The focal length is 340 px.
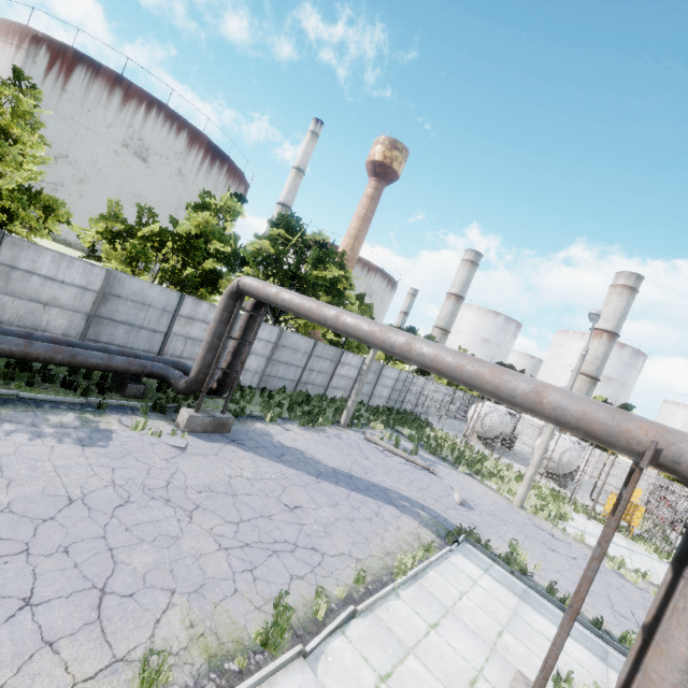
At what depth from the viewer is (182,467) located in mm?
9016

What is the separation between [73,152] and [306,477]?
74.6 metres

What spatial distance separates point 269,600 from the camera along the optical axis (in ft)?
20.0

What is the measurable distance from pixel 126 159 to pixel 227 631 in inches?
3050

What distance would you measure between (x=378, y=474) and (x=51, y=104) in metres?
78.8

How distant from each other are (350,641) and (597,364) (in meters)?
91.1

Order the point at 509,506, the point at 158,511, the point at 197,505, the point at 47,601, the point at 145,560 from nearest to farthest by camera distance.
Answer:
the point at 47,601 → the point at 145,560 → the point at 158,511 → the point at 197,505 → the point at 509,506

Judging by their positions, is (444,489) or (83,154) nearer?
(444,489)

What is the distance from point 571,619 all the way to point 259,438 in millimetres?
10354

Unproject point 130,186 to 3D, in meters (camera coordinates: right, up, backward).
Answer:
(-39.14, 28.89, -63.09)

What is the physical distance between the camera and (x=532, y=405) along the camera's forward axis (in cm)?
534

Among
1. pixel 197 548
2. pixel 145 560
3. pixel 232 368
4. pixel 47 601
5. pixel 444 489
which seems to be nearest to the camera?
pixel 47 601

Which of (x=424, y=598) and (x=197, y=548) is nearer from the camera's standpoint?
(x=197, y=548)

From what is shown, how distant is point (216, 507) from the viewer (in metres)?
7.98

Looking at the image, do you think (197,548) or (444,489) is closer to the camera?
(197,548)

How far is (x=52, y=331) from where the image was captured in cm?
1207

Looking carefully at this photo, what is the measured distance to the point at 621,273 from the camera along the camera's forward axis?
257ft

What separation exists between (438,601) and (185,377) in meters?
9.93

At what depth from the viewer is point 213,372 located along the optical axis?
1126 centimetres

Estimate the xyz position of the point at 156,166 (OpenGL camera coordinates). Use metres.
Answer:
(-35.31, 33.49, -64.75)

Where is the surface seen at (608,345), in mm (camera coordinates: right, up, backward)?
(59362, -361, -77062)

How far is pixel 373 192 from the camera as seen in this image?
67812 mm

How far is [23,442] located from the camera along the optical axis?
24.6ft
